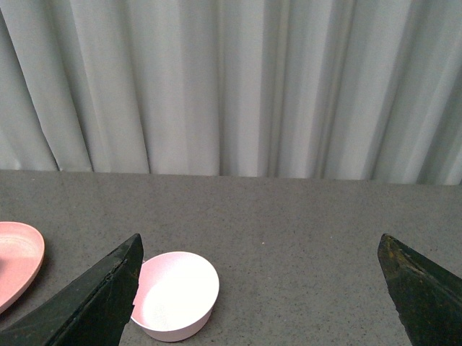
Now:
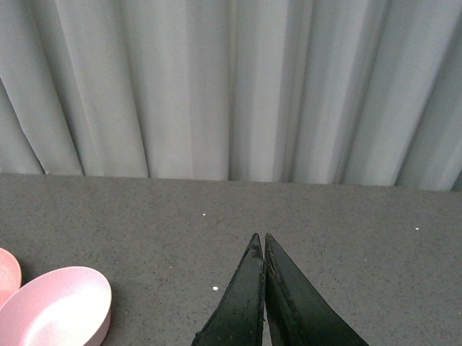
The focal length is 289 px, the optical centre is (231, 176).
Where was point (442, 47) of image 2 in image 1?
[393, 59]
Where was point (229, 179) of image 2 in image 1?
[220, 174]
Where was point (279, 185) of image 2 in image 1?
[263, 179]
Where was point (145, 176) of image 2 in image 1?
[146, 172]
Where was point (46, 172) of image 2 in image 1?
[60, 169]
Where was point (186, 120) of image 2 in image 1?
[182, 121]
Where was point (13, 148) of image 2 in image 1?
[33, 147]
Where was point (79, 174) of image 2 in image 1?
[89, 170]
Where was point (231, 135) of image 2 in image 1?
[221, 136]
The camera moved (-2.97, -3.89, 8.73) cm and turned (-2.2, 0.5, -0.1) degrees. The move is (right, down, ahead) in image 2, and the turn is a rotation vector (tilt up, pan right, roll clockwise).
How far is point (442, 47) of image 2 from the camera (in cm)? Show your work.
Match in image 1: (393, 59)
Lens distortion: small
With the camera's turn undone = (393, 59) rotated by (2.2, -0.5, 0.1) degrees = (393, 47)
Shift in x = 393 - 442 = -49 px
Pixels from centre = 393 - 231 = 162 px
Depth = (focal length × move right - pixels from centre × move ahead) / shift = (289 × (-2.97) - 162 × 8.73) / (-49) = (-858.33 - 1414.26) / (-49) = -2272.59 / (-49) = 46.4 cm
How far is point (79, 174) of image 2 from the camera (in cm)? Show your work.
Match in image 1: (89, 170)
Lens distortion: small
With the camera's turn undone = (89, 170) rotated by (2.2, -0.5, 0.1) degrees = (86, 159)
Shift in y = 159 - 174 = -15 px
Pixels from centre = 159 - 176 = -17 px
Depth = (focal length × move down - pixels from centre × move ahead) / shift = (289 × (-3.89) - (-17) × 8.73) / (-15) = (-1124.21 - (-148.41)) / (-15) = -975.8 / (-15) = 65.1 cm
